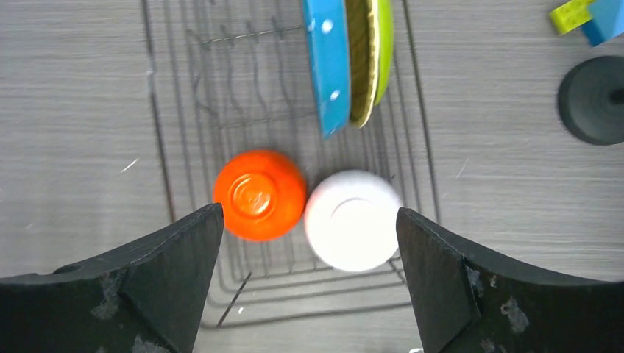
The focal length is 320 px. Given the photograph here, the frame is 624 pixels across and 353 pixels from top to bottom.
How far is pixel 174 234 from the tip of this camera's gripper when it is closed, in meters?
0.062

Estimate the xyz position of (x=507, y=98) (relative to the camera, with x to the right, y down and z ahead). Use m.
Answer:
(0.247, -0.102, 0.403)

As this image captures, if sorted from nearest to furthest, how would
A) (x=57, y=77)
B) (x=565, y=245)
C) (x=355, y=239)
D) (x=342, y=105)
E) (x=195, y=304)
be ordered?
1. (x=195, y=304)
2. (x=342, y=105)
3. (x=355, y=239)
4. (x=565, y=245)
5. (x=57, y=77)

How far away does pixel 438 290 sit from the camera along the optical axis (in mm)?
100

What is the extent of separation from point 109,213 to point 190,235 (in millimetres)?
384

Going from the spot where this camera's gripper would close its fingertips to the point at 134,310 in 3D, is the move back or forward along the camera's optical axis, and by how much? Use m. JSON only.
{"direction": "back", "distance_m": 0.071}

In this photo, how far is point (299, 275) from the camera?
41.1 centimetres

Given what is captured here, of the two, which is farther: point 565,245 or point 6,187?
point 6,187

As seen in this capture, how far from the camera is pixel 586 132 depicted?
38.7cm

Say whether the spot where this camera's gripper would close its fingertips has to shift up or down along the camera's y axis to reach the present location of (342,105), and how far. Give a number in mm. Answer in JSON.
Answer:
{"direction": "up", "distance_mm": 77}

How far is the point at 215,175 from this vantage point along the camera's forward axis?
0.416 meters

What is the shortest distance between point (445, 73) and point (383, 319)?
326 millimetres

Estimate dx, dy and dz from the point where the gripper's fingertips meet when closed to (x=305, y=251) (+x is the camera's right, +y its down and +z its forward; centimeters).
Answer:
(-0.8, 7.8, 26.1)

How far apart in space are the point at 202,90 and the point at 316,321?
1.105ft

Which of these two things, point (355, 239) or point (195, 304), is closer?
point (195, 304)

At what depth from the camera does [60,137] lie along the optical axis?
42.4 cm

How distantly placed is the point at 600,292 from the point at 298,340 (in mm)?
419

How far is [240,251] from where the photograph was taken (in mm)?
414

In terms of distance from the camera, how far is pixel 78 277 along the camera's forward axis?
6.6 centimetres

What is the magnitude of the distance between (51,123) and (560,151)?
2.194 feet

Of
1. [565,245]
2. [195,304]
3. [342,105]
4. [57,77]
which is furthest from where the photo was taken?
[57,77]

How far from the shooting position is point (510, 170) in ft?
1.320

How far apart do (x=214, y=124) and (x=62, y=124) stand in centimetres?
20.8

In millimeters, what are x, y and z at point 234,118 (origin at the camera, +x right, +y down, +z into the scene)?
(-104, -77, 416)

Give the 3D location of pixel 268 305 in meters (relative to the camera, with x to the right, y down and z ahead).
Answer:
(-0.059, 0.166, 0.412)

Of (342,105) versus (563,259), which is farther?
(563,259)

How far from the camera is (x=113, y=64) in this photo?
42.2cm
